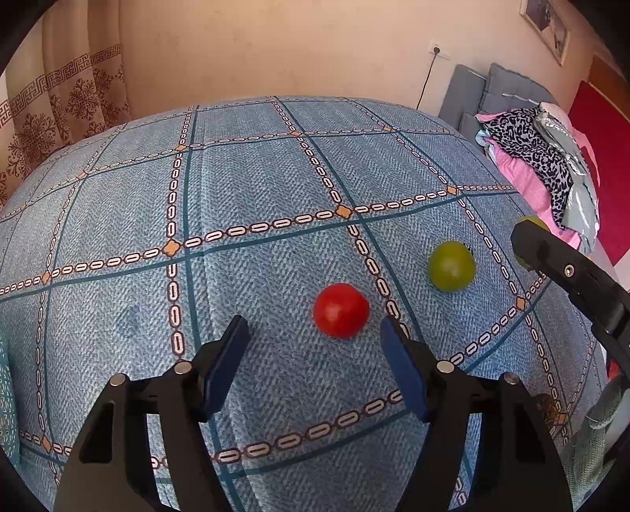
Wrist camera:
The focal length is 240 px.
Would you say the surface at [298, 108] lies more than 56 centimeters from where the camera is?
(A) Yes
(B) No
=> (B)
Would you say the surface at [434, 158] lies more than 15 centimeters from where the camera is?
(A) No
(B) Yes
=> (B)
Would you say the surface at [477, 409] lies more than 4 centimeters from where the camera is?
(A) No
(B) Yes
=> (B)
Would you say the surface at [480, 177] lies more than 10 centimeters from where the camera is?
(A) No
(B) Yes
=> (B)
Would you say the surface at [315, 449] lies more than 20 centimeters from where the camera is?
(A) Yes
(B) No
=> (B)
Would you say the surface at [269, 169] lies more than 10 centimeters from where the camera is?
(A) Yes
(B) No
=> (A)
